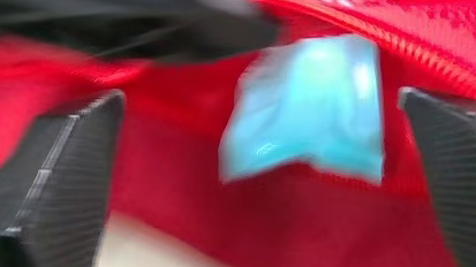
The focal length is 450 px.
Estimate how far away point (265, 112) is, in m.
0.122
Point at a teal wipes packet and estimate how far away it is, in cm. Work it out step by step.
Position in the image: (309, 100)
Opposite edges: (235, 106), (380, 109)
Size in pixels = √((380 - 235)² + (109 - 106)²) = 145 px
Actual size ≈ 3.9 cm
Depth = focal length × actual size / size in pixels = 450 × 3.9 / 145 = 12.1 cm
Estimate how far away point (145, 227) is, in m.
0.135
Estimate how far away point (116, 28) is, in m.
0.092
